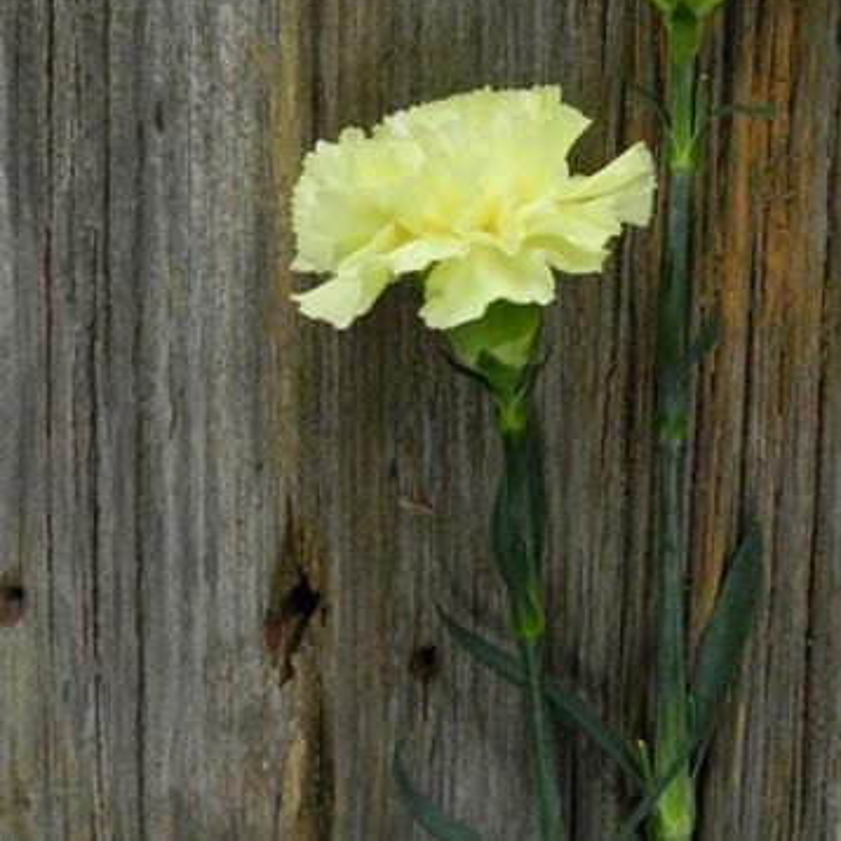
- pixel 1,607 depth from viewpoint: 544 mm.
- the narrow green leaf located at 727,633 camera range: 521 mm.
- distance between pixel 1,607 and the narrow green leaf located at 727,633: 149 mm.
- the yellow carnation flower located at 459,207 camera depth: 475 mm.
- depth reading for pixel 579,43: 530 mm.
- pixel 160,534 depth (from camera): 539 mm.
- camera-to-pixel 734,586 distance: 523 mm.
